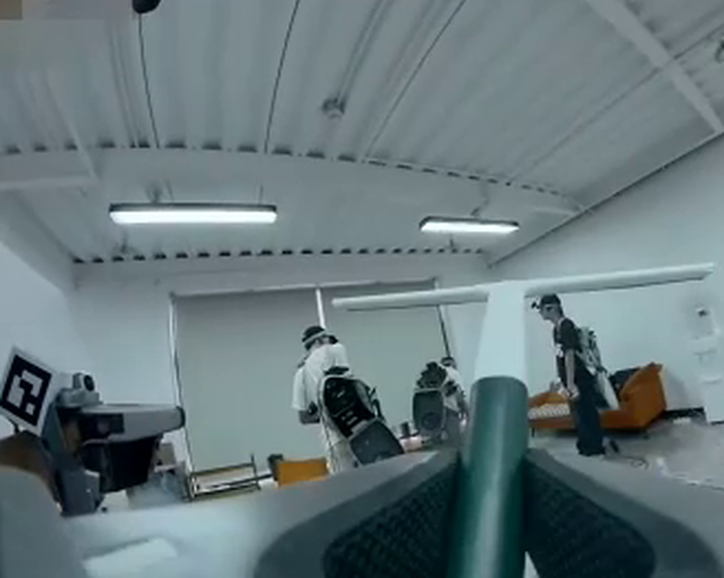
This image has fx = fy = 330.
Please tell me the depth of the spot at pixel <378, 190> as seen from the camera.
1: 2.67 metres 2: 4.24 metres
1
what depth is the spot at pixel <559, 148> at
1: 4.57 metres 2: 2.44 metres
2
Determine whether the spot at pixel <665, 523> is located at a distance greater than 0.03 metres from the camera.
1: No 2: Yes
2
